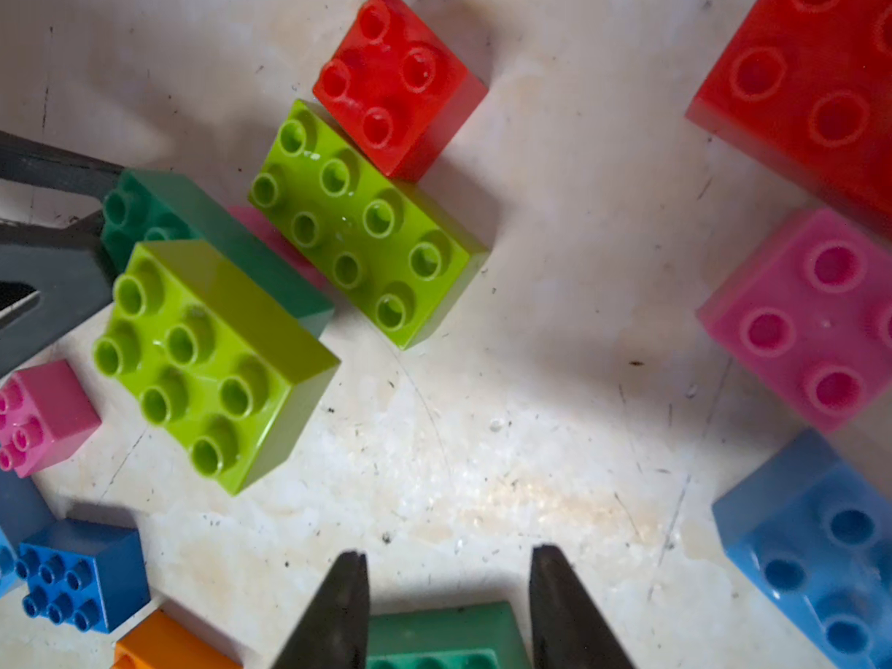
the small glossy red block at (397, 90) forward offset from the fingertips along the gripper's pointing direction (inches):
3
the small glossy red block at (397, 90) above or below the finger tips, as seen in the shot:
above
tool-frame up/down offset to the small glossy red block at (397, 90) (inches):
up by 3
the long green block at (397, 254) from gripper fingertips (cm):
7
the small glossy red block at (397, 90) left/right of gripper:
left
